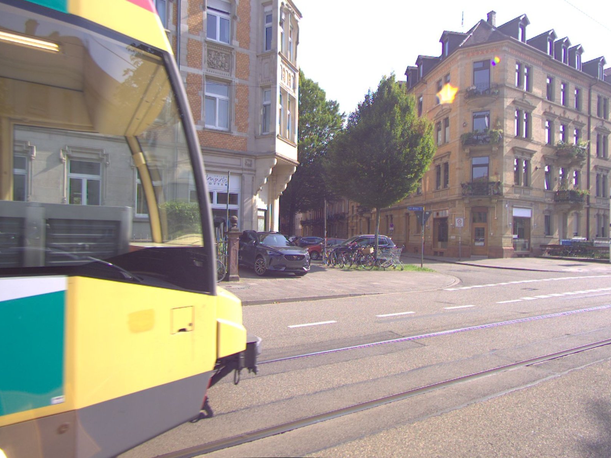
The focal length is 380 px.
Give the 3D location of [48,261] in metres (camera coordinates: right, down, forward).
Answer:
(-1.22, 0.15, 1.72)

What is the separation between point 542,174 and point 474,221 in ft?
29.0

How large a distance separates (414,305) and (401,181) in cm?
922

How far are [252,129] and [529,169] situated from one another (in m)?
34.0

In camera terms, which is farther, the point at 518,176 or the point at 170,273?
the point at 518,176

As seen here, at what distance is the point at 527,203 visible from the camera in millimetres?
30903

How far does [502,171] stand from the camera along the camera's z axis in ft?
95.8

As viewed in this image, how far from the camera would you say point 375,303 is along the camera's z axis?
8998 mm

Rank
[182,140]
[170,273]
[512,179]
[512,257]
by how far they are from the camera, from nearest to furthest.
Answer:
[170,273] < [182,140] < [512,257] < [512,179]

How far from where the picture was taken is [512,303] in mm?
9229

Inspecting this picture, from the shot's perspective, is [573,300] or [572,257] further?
[572,257]

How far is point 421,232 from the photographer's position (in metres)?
34.7

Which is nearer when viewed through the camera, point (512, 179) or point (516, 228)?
point (512, 179)

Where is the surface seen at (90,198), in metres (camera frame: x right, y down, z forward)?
(-1.08, -0.15, 1.83)

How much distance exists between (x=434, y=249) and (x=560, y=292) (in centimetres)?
2120

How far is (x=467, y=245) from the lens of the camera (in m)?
29.7

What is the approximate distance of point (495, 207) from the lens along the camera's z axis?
28.8m

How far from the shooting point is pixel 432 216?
1327 inches

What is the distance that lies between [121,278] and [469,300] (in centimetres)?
938

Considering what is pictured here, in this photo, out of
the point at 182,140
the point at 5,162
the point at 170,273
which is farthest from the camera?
the point at 182,140

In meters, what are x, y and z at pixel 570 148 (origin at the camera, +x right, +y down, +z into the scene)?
(21.99, -6.44, 32.50)

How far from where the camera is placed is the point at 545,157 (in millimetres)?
32380

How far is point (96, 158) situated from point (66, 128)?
0.61 ft
